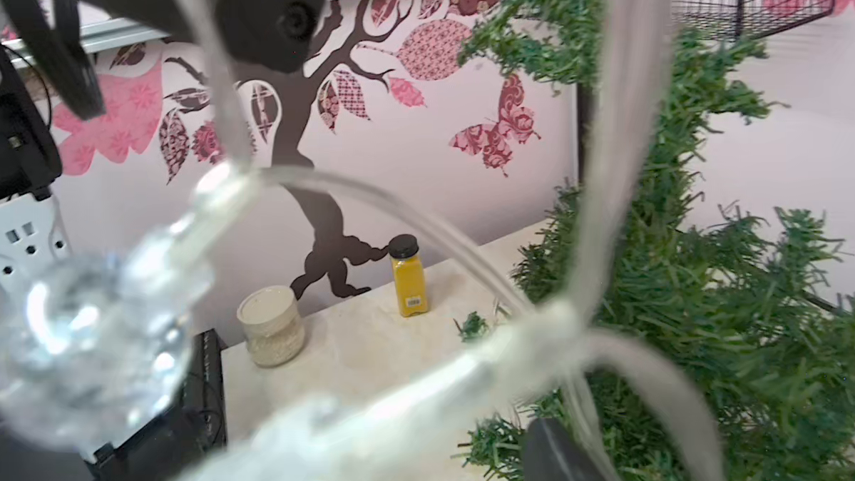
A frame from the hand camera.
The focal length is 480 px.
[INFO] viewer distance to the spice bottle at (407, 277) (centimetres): 68.5
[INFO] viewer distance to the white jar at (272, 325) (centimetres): 64.0
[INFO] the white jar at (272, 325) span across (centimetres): 7.7
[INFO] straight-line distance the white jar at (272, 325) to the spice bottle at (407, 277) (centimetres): 19.3
